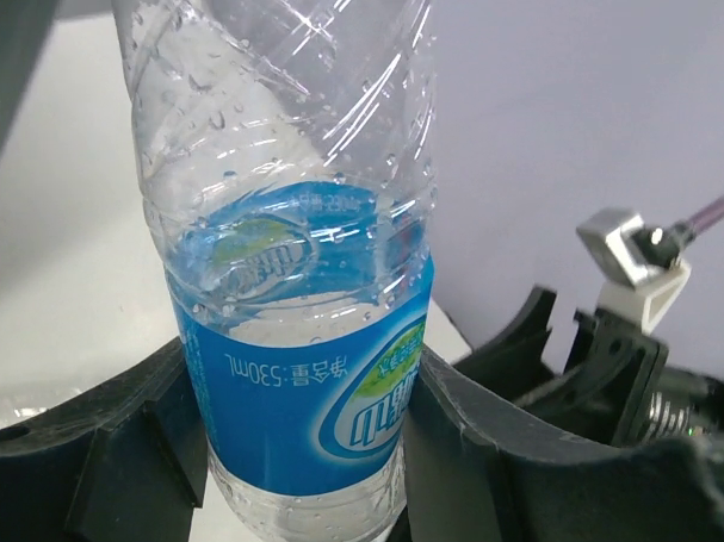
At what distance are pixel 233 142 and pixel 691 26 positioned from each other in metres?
0.648

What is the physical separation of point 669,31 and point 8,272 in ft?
2.310

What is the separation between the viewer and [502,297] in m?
0.818

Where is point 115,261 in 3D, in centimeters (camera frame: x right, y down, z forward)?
(-25.0, -1.0, 50.6)

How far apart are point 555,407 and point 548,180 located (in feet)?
1.656

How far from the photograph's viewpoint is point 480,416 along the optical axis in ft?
0.274

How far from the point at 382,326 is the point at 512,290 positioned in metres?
0.750

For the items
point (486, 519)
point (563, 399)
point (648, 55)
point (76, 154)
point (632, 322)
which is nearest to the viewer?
point (486, 519)

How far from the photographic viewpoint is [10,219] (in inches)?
17.87

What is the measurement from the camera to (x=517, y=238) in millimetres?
763

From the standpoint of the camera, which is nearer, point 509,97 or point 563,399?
point 563,399

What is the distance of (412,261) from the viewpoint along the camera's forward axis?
0.092m

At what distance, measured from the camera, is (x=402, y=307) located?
92mm

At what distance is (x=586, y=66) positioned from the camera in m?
0.623

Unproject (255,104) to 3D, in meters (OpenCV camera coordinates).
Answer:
(-0.018, -0.027, 0.084)

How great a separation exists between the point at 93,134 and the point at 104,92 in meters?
0.063

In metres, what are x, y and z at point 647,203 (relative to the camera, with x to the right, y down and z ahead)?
(0.352, -0.084, 0.666)

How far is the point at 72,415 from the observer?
7.9 centimetres

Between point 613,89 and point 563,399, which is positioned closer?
point 563,399

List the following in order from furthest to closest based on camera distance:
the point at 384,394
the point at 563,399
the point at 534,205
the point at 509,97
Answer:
1. the point at 534,205
2. the point at 509,97
3. the point at 563,399
4. the point at 384,394

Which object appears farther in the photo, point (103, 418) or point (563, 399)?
point (563, 399)

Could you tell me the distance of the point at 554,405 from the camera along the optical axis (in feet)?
0.860

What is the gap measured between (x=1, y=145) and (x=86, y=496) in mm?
326
